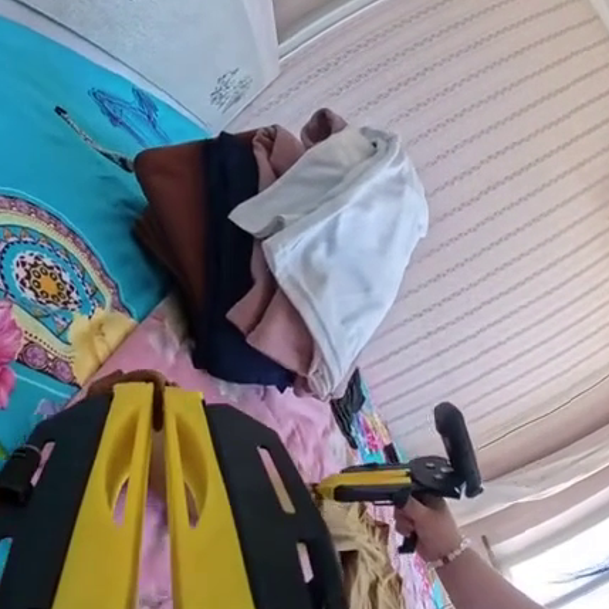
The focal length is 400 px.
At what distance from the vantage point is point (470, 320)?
2226mm

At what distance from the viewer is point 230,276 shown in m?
0.530

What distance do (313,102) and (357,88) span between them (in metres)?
0.225

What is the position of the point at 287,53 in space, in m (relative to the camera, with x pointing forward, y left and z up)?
(1.782, -0.001, 1.198)

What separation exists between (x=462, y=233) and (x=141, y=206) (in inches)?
70.97

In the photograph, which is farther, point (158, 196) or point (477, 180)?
point (477, 180)

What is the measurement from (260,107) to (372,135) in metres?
1.493

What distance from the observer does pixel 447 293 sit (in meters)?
2.184

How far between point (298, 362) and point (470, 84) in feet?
6.391

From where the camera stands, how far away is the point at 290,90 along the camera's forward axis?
6.065 ft

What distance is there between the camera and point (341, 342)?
1.832 ft

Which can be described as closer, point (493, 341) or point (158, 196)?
point (158, 196)

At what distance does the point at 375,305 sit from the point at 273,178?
9.41 inches

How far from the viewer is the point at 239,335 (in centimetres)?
52.1

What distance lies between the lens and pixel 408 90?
1.855m

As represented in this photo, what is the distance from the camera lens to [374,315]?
0.600 meters

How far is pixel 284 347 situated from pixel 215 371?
0.330 ft

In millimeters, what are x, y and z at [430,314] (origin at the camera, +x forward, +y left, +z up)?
(2225, -696, -36)

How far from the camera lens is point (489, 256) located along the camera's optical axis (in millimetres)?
2114

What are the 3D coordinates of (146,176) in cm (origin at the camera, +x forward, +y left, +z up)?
(56.7, 22.5, 20.1)
